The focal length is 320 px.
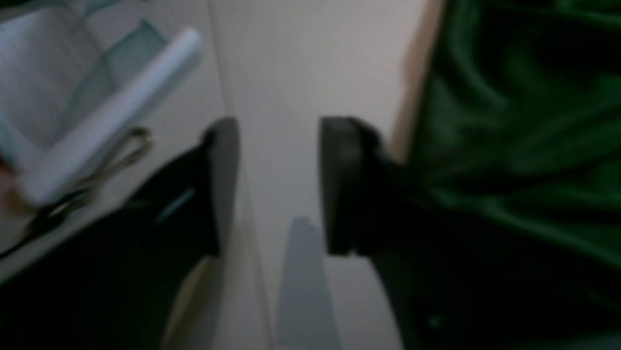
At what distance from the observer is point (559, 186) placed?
0.13 metres

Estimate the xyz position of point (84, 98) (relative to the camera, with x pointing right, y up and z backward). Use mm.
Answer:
(-126, 42, -171)

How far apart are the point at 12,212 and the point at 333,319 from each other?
6.92 inches

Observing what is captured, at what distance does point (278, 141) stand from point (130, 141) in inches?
3.15

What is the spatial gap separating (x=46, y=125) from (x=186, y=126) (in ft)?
0.27

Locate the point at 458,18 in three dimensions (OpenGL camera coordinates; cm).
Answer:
(6.8, 7.2, -15.2)

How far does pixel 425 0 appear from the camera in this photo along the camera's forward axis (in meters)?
0.17

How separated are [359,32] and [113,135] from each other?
138 millimetres

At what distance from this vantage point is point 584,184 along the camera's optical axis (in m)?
0.13

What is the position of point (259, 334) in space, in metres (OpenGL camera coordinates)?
(-0.022, -0.069, -0.141)

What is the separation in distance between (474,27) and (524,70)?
1.19 inches

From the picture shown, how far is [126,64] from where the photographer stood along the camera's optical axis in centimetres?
17.4

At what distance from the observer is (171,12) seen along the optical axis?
0.18 metres

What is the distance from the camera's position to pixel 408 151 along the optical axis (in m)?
0.15

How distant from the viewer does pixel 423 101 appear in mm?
150

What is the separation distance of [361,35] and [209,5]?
88 mm

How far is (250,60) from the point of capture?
6.60 inches

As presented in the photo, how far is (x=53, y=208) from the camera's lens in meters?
0.16
